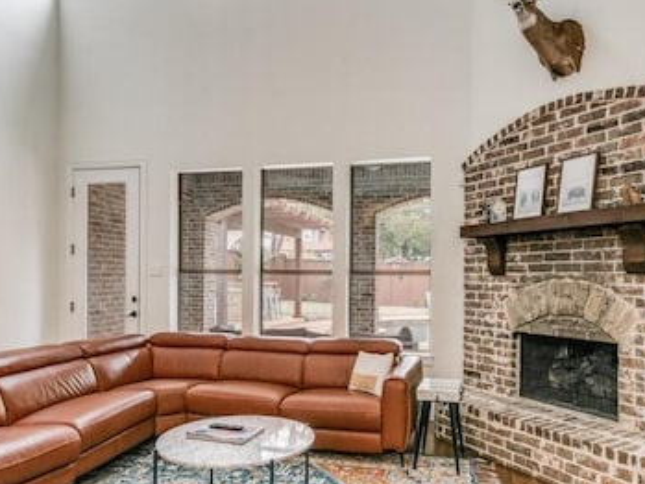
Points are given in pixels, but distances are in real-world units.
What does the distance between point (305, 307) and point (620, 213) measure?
2.80 m

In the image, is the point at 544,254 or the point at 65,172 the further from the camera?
the point at 65,172

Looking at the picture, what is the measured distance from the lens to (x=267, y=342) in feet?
14.8

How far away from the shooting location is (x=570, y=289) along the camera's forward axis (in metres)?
3.54

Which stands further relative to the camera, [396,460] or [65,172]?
[65,172]

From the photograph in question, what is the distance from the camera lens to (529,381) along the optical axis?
385 centimetres

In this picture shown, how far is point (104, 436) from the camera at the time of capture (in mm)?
3320

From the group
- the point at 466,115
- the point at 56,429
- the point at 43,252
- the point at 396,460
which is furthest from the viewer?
the point at 43,252

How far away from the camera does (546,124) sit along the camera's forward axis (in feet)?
12.4

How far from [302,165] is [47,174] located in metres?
2.53

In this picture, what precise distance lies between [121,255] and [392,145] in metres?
2.88

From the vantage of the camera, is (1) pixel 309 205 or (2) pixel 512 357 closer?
(2) pixel 512 357

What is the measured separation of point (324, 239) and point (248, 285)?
0.85 metres

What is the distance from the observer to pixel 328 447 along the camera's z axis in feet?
11.7

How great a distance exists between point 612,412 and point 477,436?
0.89 m

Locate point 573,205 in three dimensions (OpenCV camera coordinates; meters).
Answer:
(1.64, -0.23, 3.46)

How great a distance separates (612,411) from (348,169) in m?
2.82

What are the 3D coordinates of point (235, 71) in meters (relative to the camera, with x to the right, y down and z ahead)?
(-0.79, -1.57, 5.18)

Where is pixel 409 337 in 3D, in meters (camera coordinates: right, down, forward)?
(0.77, 0.84, 4.64)

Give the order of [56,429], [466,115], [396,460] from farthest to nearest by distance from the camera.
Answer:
[466,115], [396,460], [56,429]

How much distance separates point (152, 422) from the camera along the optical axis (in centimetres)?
390

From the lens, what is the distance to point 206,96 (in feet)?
17.2

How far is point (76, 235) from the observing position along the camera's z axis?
5532mm
